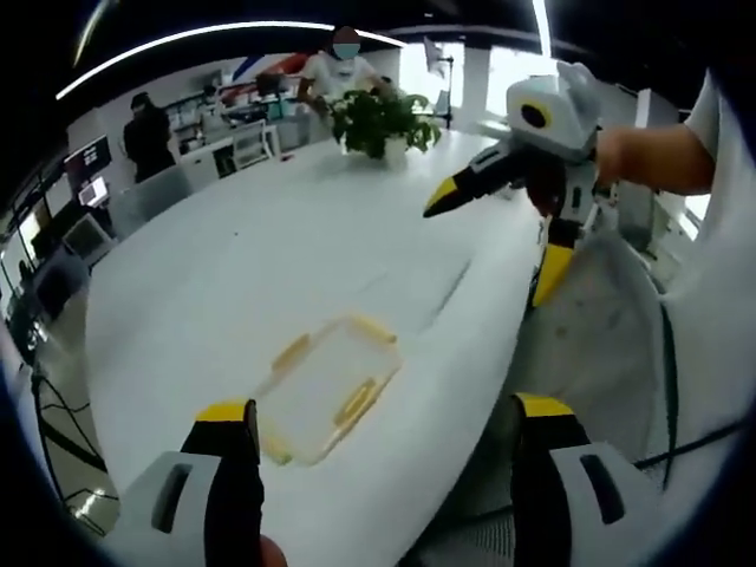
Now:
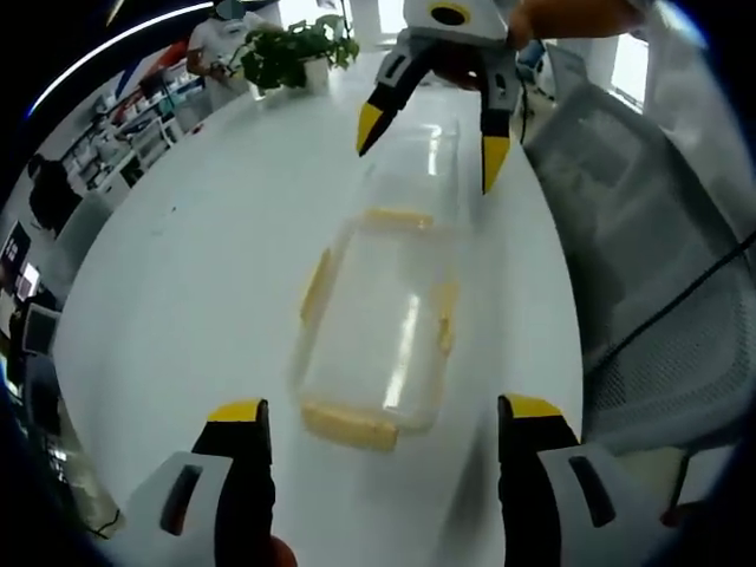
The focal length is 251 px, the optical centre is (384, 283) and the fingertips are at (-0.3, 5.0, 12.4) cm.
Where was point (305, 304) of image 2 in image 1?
[277, 361]
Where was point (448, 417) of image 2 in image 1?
[327, 467]
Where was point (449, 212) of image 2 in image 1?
[421, 329]
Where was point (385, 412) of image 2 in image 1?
[294, 447]
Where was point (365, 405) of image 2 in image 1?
[284, 437]
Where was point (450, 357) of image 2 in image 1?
[347, 434]
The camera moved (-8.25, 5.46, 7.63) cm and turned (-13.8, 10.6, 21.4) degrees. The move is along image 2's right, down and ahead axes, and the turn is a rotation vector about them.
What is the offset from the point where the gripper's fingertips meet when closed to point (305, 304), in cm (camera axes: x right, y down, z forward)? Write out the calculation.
Match in image 1: (277, 361)
Lens distortion: too large to triangulate
Depth by eye: about 19.8 cm
Right of the camera: about -6.5 cm
Down from the camera: about 1.7 cm
From the fingertips = (right, down, depth) - fingertips = (-6.5, 1.7, 19.8) - (-0.3, 5.0, 12.4) = (-6.2, -3.3, 7.4) cm
Between the fingers? no
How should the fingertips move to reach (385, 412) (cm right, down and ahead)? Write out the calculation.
Match in image 1: (294, 447)
Lens distortion: too large to triangulate
Depth by eye: about 15.4 cm
Right of the camera: about 0.1 cm
Down from the camera: about 8.7 cm
From the fingertips = (right, down, depth) - fingertips = (0.1, 8.7, 15.4) - (-0.3, 5.0, 12.4) = (0.4, 3.7, 3.0) cm
Between the fingers? no
